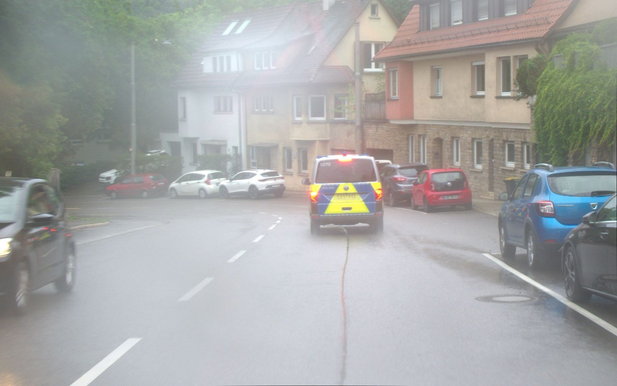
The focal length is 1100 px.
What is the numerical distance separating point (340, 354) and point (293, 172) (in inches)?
2054

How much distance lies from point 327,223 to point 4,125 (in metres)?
8.28

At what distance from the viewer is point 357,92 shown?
58.5 metres

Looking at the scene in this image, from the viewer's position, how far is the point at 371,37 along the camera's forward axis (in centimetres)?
5932

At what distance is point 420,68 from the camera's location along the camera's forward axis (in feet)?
164

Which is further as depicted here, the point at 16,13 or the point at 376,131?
the point at 376,131

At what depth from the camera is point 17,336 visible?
10.3 metres

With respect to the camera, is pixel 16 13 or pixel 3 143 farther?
pixel 3 143

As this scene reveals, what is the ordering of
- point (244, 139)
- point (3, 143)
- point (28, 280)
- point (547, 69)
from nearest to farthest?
point (28, 280) → point (3, 143) → point (547, 69) → point (244, 139)

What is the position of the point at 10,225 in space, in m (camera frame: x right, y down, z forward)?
(-3.18, 0.38, 11.83)

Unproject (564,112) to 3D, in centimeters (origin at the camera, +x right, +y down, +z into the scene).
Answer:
(695, -206, 2959)

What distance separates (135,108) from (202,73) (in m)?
9.54

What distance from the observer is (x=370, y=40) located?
59.3 m

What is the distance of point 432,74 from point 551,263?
108 ft

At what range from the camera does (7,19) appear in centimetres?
1942

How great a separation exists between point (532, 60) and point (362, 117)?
63.9 feet

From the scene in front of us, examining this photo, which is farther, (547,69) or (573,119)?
(547,69)

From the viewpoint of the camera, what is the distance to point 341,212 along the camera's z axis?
26619mm

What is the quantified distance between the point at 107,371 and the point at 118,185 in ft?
192

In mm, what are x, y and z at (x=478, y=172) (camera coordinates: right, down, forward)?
(6984, -664, 44814)

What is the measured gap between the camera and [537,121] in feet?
124

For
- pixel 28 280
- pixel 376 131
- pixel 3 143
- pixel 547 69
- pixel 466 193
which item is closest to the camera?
pixel 28 280

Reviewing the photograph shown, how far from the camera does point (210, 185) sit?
61092 mm
